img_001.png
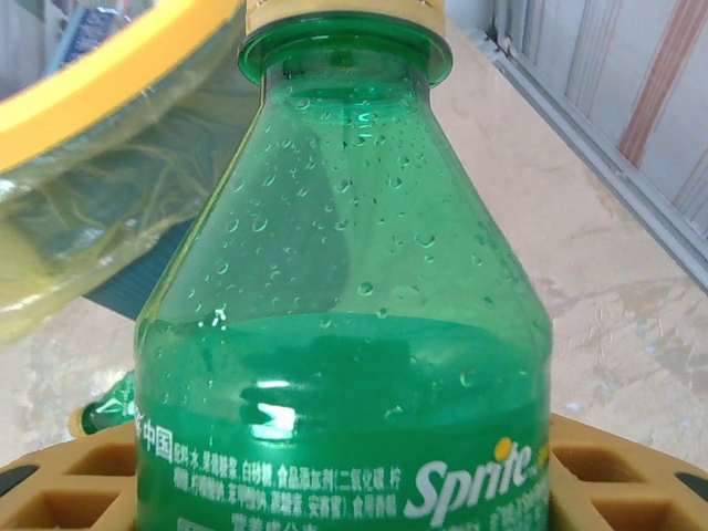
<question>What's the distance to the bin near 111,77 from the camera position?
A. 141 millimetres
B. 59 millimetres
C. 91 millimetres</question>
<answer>A. 141 millimetres</answer>
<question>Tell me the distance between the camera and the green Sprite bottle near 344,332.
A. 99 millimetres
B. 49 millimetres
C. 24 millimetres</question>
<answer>B. 49 millimetres</answer>
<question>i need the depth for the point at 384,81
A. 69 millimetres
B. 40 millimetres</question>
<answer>A. 69 millimetres</answer>
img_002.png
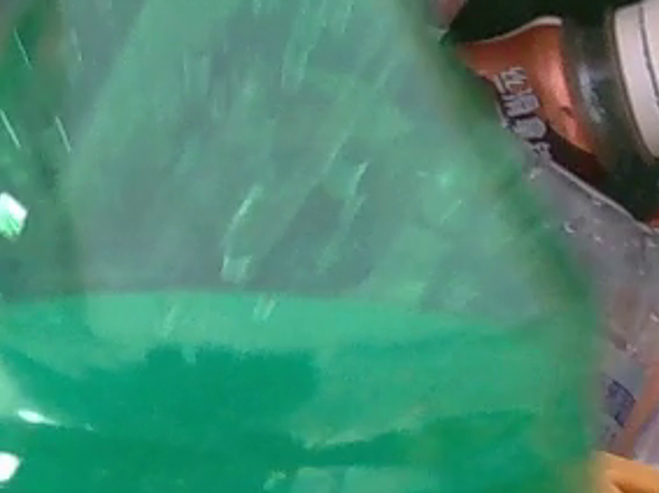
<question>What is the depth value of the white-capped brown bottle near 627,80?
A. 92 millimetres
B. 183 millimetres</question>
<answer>B. 183 millimetres</answer>
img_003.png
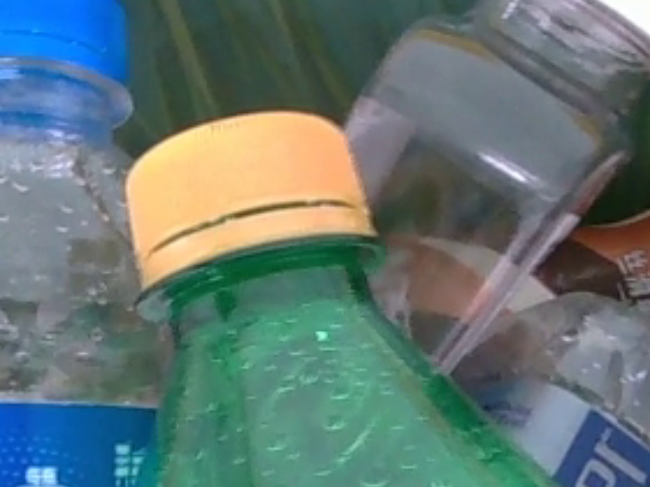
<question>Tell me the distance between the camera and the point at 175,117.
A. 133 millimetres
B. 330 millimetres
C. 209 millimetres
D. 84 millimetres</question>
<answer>C. 209 millimetres</answer>
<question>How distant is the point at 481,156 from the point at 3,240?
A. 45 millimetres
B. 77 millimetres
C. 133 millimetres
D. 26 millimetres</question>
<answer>B. 77 millimetres</answer>
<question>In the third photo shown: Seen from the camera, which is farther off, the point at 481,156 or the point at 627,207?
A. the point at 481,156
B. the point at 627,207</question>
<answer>B. the point at 627,207</answer>
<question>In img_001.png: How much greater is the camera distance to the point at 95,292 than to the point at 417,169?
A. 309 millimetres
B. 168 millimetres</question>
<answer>B. 168 millimetres</answer>
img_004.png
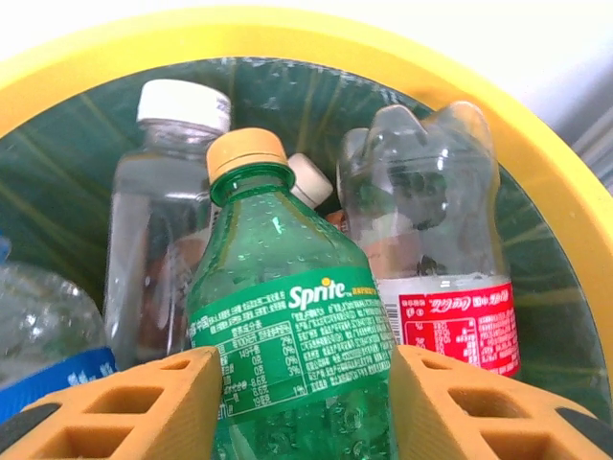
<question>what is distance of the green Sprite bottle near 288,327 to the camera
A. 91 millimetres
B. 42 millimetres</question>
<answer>A. 91 millimetres</answer>
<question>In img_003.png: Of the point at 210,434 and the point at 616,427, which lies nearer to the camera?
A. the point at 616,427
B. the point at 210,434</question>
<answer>B. the point at 210,434</answer>
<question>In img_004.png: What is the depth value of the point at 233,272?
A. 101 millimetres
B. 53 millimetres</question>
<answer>A. 101 millimetres</answer>
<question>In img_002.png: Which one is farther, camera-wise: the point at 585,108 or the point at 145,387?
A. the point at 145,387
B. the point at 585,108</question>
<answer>B. the point at 585,108</answer>
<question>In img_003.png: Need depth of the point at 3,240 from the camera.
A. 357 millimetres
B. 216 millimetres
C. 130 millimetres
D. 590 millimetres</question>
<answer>C. 130 millimetres</answer>
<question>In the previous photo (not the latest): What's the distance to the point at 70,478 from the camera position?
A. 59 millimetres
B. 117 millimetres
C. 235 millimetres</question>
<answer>B. 117 millimetres</answer>
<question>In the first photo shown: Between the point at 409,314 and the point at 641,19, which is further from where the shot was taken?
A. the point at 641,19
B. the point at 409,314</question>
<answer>A. the point at 641,19</answer>
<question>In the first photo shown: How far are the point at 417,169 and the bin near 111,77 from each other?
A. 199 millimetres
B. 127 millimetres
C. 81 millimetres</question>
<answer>B. 127 millimetres</answer>
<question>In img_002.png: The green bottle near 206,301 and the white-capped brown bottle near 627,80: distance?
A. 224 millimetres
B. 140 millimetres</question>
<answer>B. 140 millimetres</answer>
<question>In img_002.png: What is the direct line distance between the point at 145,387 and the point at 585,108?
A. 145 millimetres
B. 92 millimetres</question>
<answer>A. 145 millimetres</answer>
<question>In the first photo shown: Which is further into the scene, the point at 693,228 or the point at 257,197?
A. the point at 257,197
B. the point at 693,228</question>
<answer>B. the point at 693,228</answer>
